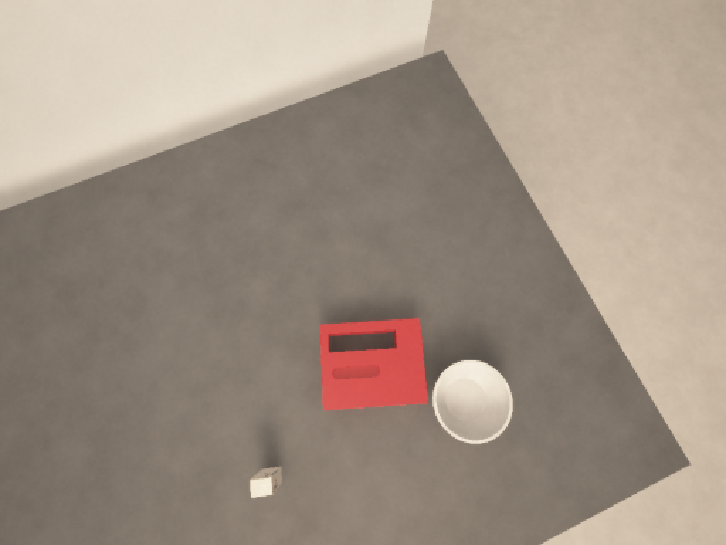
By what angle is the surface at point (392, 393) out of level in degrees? ~0 degrees
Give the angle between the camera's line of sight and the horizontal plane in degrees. ~75 degrees
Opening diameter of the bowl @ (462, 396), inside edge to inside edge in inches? ~4 in
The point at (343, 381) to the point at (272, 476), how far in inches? ~5 in
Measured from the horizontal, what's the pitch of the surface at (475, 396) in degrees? ~0 degrees
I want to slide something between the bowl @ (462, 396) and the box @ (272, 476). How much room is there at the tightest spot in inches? ~8 in
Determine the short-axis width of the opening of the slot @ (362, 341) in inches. ~1 in
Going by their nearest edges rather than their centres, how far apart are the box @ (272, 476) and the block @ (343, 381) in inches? ~4 in
